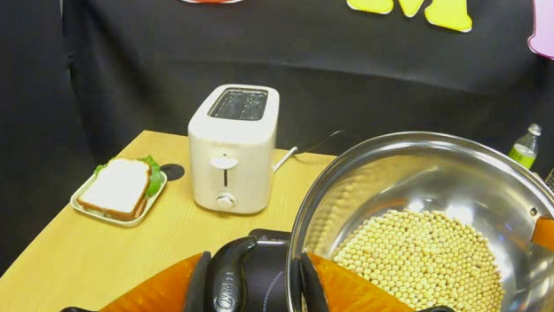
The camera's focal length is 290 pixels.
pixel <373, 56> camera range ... 23 in
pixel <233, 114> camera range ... 15 in
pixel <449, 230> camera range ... 9 in
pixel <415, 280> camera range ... 8 in
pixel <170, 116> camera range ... 26 in
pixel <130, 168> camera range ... 16 in
